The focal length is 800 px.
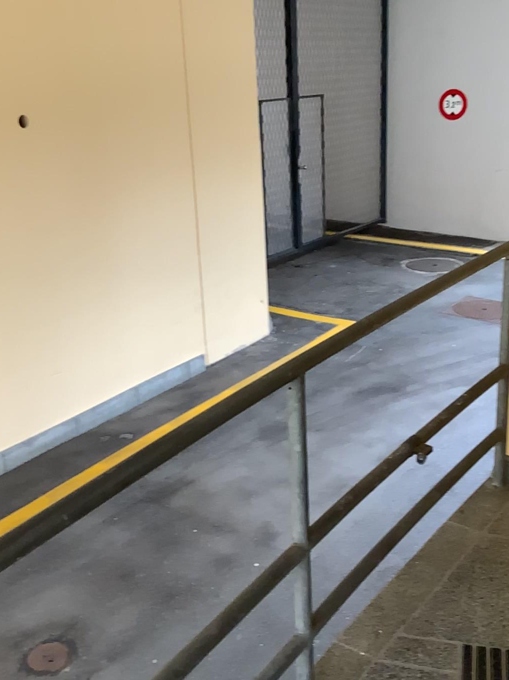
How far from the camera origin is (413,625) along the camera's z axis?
7.53 feet

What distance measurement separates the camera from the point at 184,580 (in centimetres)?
402

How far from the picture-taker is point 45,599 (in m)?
3.95

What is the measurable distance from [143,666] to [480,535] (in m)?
1.62

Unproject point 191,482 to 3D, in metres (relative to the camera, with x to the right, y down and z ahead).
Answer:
(-0.39, 0.88, 4.99)

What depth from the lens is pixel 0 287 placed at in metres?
5.01

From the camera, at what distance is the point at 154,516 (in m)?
4.57

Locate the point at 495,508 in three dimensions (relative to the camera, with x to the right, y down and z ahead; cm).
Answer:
(88, 61, 290)

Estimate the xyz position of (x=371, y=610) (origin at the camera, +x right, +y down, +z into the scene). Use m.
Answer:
(0.35, 0.80, 2.37)

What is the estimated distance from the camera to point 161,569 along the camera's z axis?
13.5ft

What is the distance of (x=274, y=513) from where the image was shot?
4.63 meters

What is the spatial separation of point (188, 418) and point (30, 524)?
39 cm

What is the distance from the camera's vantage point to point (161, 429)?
1.40m

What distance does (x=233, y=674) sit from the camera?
10.2ft
